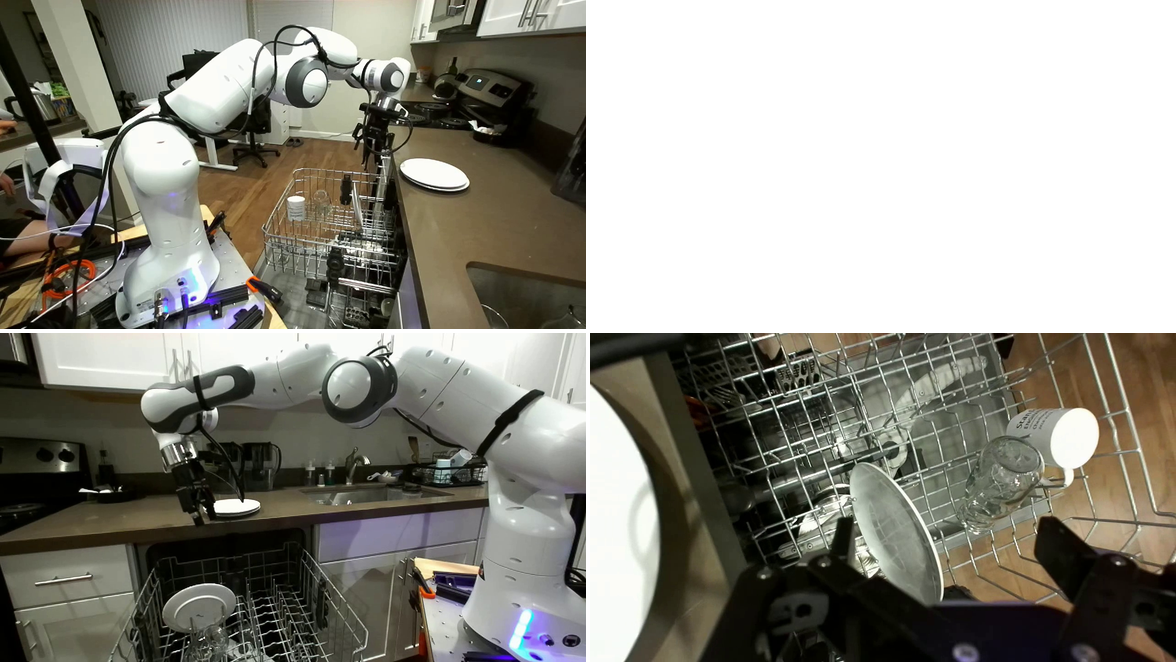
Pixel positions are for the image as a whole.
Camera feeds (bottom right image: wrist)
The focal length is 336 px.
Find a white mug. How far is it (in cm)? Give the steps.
Pixel: (1072, 437)
Endpoints: (1033, 409), (1089, 459)
Size in pixels = sqrt((1089 - 1033)^2 + (459 - 409)^2) = 75 px
Physical size ≈ 10.5 cm
Distance = focal length * physical size / size in pixels = 336 * 10.5 / 75 = 47.0 cm
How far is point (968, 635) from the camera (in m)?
0.074
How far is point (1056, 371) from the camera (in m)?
1.204
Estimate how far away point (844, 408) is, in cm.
52.5
